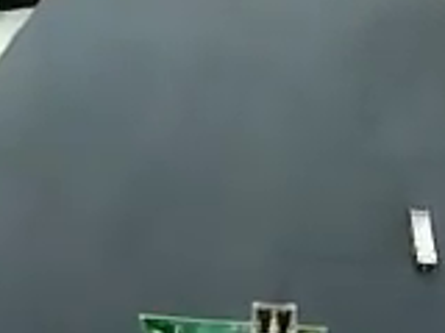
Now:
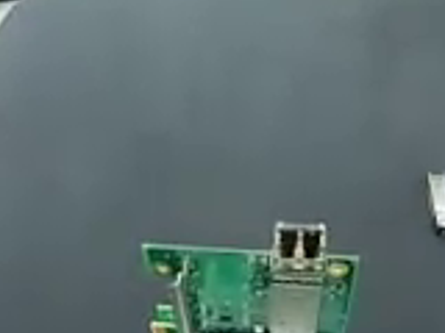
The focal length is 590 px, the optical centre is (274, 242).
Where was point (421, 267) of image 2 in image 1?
[401, 304]
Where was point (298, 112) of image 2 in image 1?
[289, 147]
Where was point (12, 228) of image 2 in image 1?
[18, 264]
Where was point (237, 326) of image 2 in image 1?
out of view
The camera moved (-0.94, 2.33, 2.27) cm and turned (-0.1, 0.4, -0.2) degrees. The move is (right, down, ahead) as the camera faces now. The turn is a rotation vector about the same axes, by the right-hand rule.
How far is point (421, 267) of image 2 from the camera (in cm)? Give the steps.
In image 1: (401, 304)
Lens distortion: small
Without the rotation = (401, 304) rotated by (0.1, -0.4, 0.2) degrees = (396, 303)
Disparity in y = 303 - 267 = 36 px
Pixels from centre = 303 - 242 = 61 px
Depth = (focal length · move down - pixels from centre · move ahead) / disparity = (590 · 2.33 - 61 · 2.27) / 36 = (1374.7 - 138.47) / 36 = 1236.23 / 36 = 34.3 cm
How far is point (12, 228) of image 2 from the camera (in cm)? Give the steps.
In image 1: (18, 264)
Lens distortion: too large to triangulate
Depth ≈ 37.1 cm
